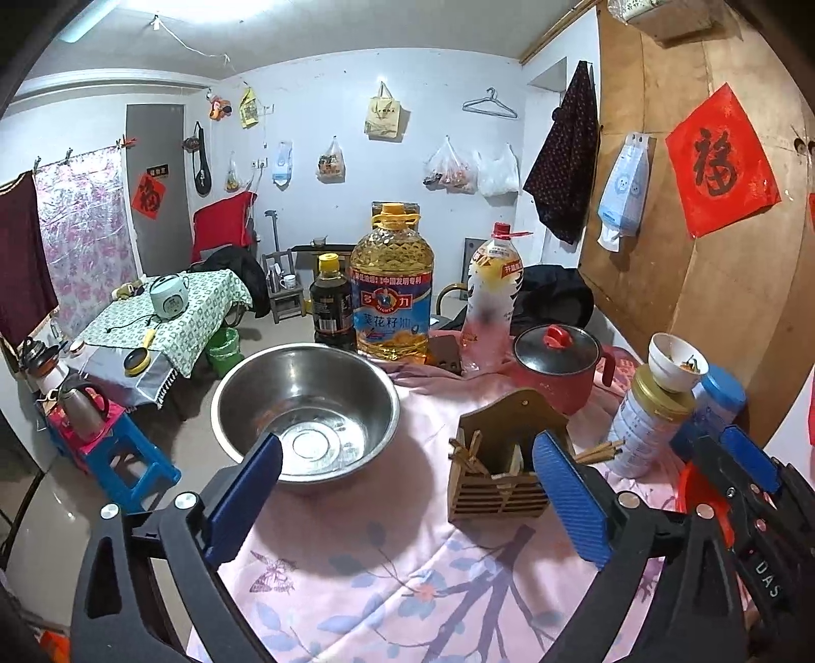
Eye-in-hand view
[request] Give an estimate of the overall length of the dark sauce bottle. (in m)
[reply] 0.166 m
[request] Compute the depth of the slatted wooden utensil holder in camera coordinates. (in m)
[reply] 0.360 m
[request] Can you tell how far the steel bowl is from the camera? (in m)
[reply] 0.545 m
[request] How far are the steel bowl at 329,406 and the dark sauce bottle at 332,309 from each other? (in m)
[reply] 0.172 m
